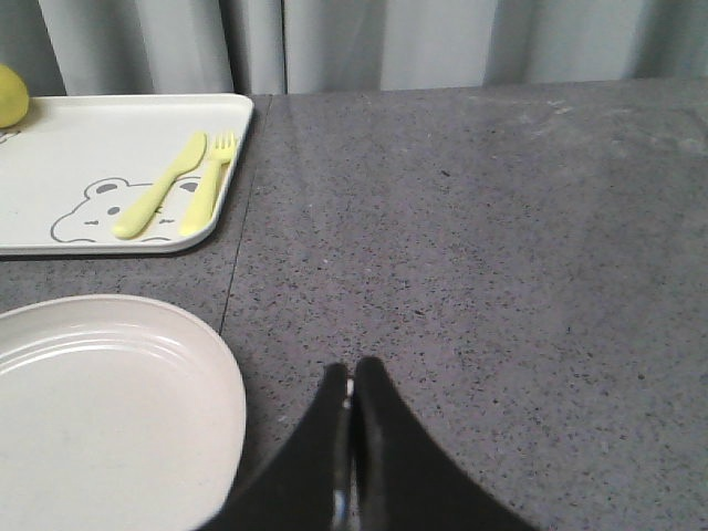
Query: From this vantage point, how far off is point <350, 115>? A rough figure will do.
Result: 58 centimeters
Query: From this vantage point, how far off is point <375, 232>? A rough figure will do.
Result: 42 centimeters
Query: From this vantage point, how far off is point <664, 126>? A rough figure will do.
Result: 54 centimeters
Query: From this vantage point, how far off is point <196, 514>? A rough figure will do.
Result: 25 centimeters
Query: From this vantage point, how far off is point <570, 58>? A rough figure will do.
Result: 64 centimeters
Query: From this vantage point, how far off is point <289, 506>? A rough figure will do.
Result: 7 centimeters
